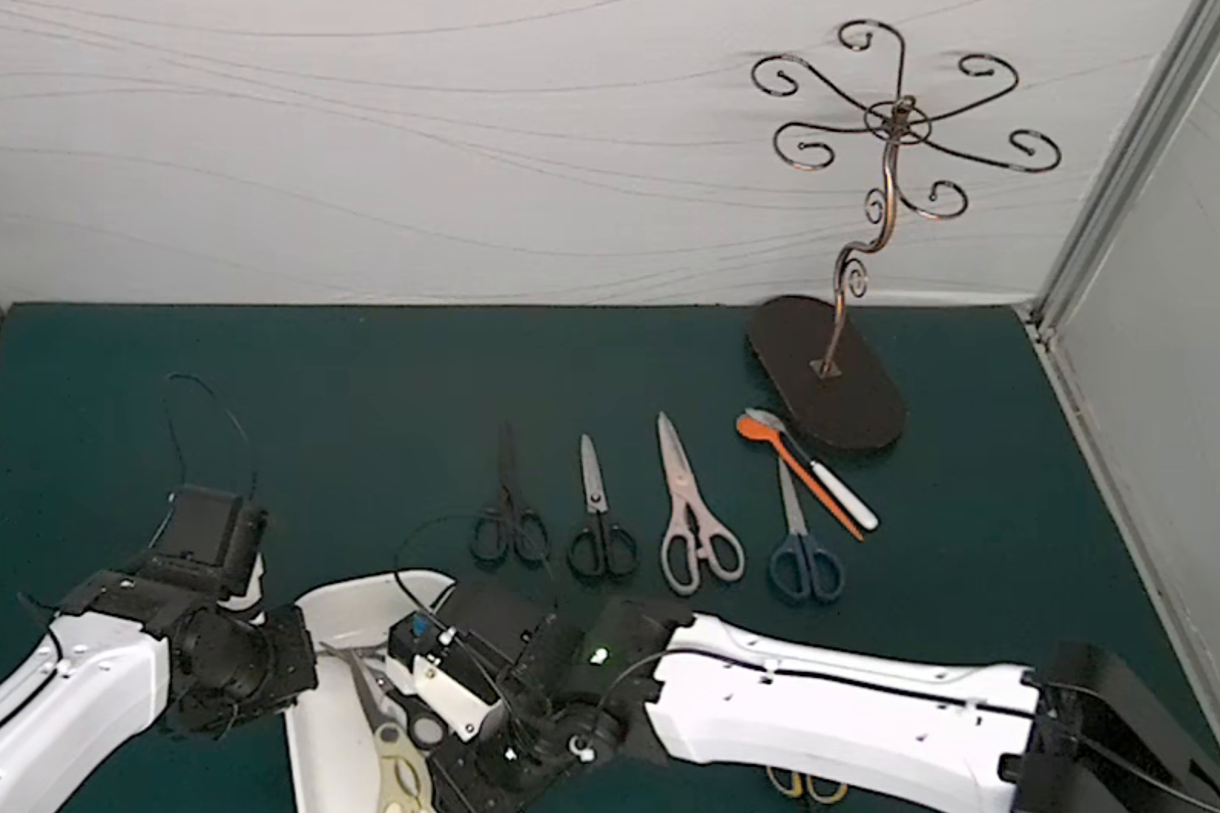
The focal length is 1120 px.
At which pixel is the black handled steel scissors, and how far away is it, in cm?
(605, 548), 103.8 cm
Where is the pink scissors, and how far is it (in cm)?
(699, 543), 104.3 cm
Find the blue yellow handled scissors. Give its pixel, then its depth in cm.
(801, 566), 102.6 cm
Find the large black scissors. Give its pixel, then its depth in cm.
(516, 528), 106.0 cm
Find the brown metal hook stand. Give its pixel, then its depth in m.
(827, 364), 1.160 m
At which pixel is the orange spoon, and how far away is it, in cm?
(748, 427), 114.0 cm
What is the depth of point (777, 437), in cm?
112.0
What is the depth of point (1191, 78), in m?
1.019
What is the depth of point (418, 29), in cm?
100.9
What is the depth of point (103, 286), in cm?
123.5
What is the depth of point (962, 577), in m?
1.029
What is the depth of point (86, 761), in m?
0.559
